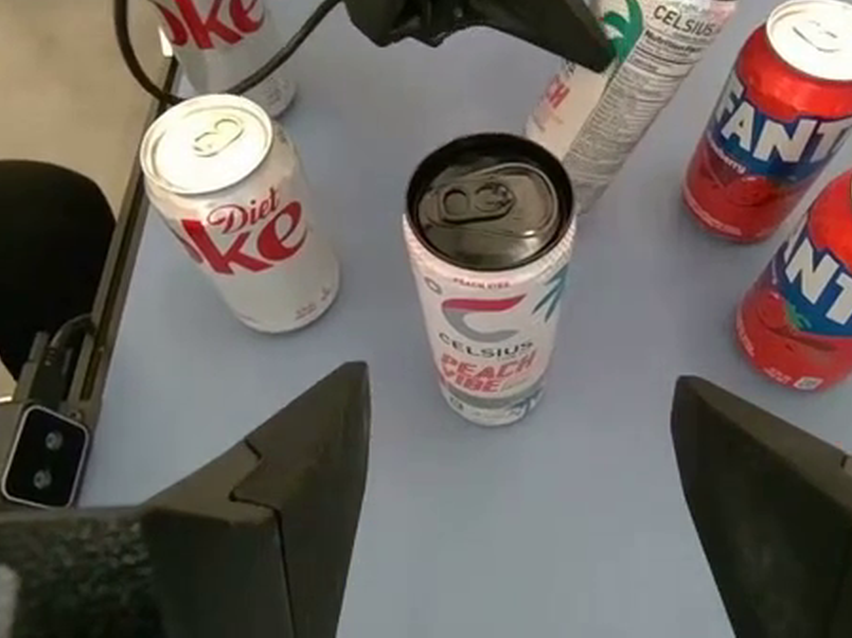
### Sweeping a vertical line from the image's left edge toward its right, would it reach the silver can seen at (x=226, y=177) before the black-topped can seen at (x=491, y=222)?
yes

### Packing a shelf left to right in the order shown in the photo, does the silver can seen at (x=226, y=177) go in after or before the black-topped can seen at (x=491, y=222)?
before

